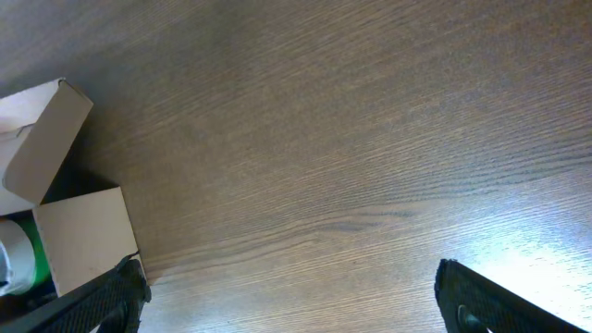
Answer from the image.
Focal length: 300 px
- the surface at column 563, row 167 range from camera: 10.1 inches
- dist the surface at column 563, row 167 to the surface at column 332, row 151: 7.9 inches
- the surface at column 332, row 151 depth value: 11.9 inches
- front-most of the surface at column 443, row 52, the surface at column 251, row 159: The surface at column 443, row 52
